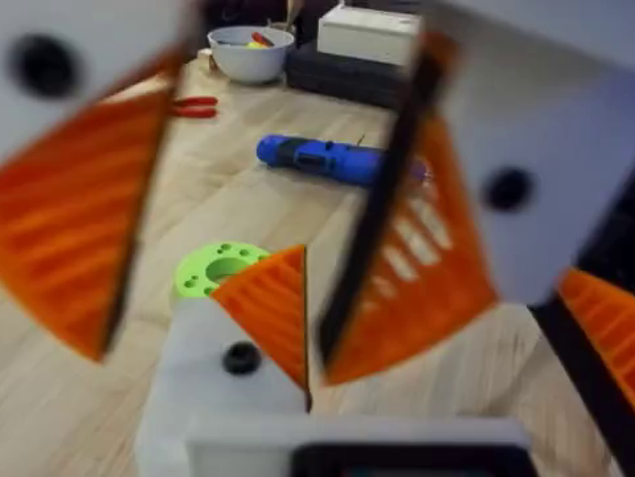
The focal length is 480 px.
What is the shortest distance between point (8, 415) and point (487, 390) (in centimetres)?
32.7

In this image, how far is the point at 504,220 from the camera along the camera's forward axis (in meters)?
0.111

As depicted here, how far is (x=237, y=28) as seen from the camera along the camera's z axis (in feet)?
2.930

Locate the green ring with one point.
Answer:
(217, 269)

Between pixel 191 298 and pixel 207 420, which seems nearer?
pixel 207 420

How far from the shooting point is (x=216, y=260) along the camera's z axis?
1.370ft

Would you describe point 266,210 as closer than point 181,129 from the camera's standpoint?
Yes

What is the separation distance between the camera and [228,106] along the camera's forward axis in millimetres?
773

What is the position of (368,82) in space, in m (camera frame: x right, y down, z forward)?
(0.082, -0.252, 0.789)

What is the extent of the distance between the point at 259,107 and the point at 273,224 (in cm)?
33.7

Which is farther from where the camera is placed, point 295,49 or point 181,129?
point 295,49

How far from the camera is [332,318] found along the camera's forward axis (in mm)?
141

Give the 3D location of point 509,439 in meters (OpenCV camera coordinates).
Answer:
(0.039, 0.041, 0.099)

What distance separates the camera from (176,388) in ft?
0.499

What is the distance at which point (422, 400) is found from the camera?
1.111 ft

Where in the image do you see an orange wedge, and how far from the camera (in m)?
(271, 305), 0.183 m

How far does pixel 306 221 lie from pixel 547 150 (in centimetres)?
41.7

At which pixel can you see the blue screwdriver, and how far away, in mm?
[324,157], 570 mm

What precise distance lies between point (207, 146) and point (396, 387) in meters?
0.433

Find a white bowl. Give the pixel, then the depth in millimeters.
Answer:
(249, 53), 799 millimeters

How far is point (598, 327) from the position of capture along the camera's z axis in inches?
7.40
